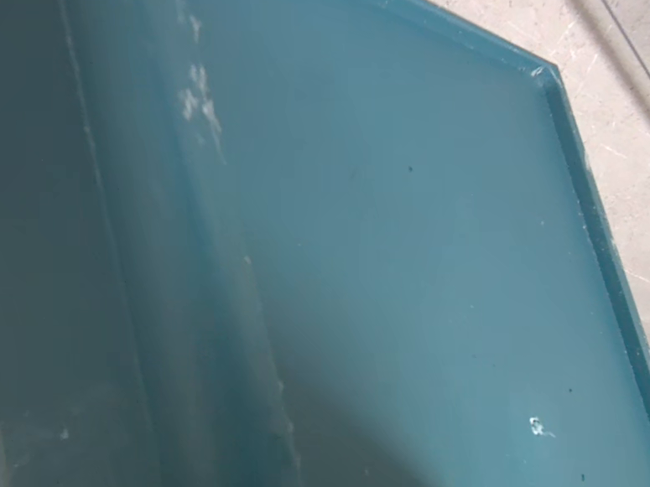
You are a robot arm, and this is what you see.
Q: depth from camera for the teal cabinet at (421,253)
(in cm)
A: 11.9 cm
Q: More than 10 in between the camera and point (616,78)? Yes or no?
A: yes
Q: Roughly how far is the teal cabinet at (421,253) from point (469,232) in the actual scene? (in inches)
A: 0.9 in
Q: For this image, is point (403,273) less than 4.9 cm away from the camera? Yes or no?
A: no
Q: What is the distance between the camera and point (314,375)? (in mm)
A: 85 mm
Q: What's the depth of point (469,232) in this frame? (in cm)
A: 13.7 cm
